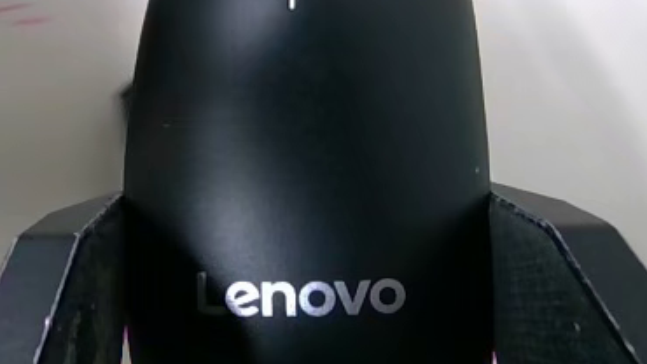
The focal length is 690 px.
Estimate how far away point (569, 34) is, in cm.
27.6
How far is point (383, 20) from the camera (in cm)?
9.5
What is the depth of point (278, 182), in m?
0.087
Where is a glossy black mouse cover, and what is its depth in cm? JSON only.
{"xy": [310, 256], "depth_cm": 8.3}
